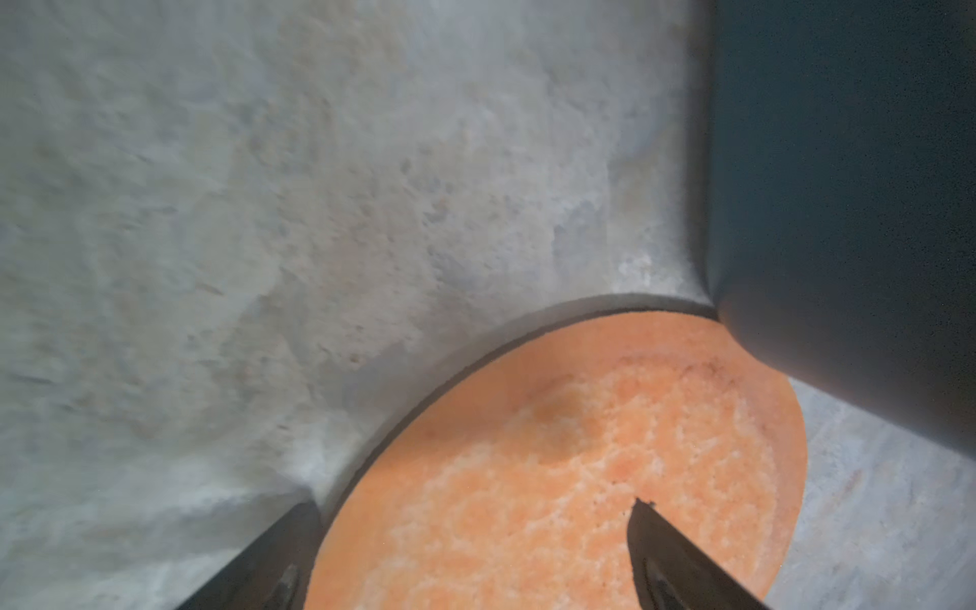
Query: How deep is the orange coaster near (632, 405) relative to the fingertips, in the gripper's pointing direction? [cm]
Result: 2.4 cm
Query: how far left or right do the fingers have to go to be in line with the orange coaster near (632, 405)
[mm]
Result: 49 mm to the right
